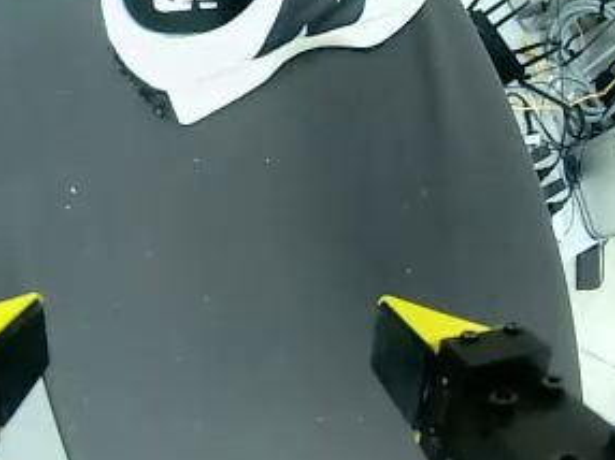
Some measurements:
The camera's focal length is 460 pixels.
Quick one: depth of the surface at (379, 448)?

0.307 metres

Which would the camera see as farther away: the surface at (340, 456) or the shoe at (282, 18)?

the surface at (340, 456)

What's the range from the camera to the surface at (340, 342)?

0.313 metres

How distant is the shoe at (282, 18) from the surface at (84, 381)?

0.297 metres

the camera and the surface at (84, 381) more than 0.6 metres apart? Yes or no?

no

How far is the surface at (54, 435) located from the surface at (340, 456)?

0.215 metres

